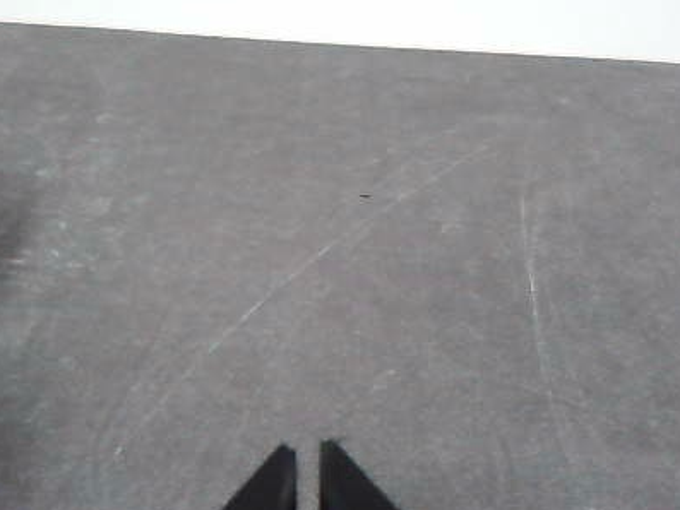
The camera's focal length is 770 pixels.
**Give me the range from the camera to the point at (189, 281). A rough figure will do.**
36 cm.

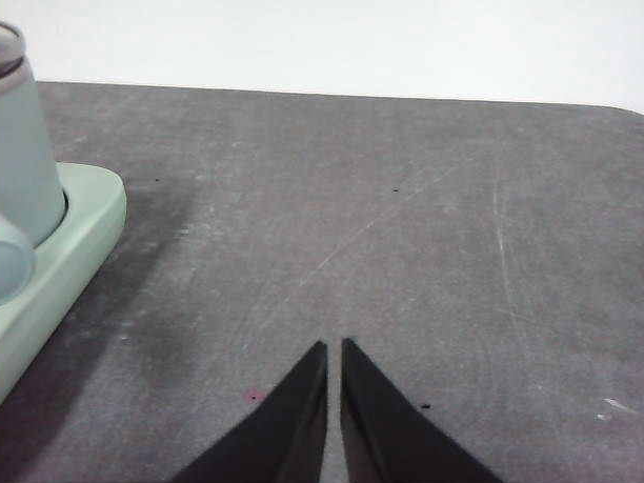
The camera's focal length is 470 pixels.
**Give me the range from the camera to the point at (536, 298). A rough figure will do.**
32 cm.

